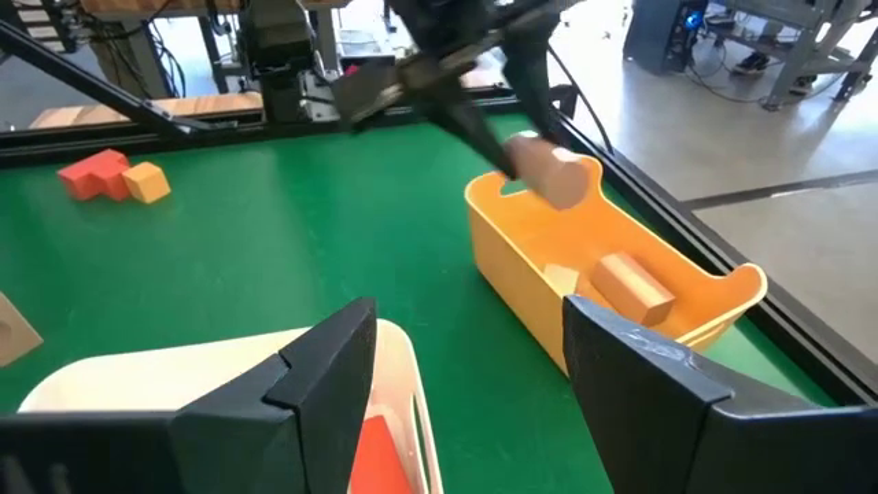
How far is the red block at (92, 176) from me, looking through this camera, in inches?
18.7

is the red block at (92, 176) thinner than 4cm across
no

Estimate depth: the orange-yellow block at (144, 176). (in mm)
468

